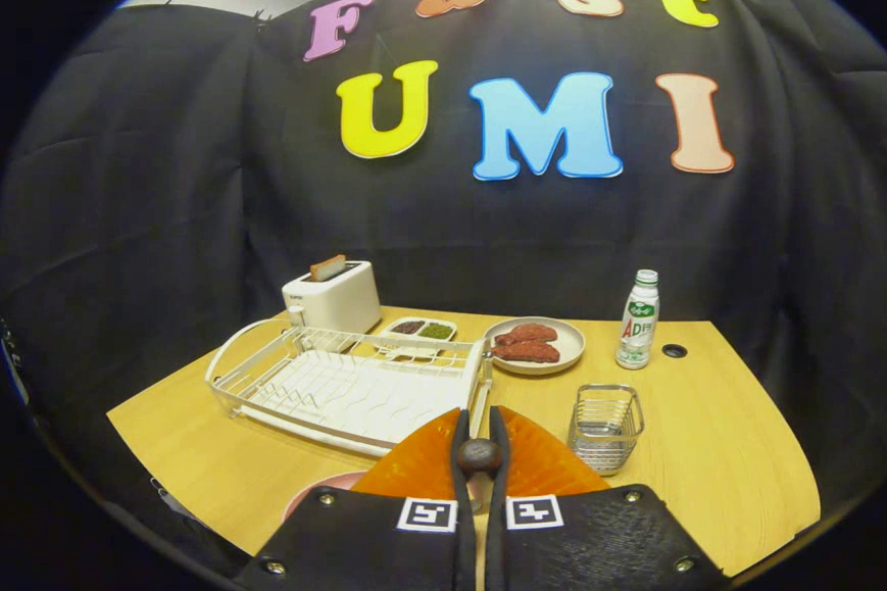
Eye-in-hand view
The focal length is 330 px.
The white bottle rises 203 mm from the table.
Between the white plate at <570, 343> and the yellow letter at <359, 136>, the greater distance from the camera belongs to the yellow letter.
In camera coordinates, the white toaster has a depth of 682 mm.
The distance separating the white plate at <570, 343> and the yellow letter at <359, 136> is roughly 825 mm.
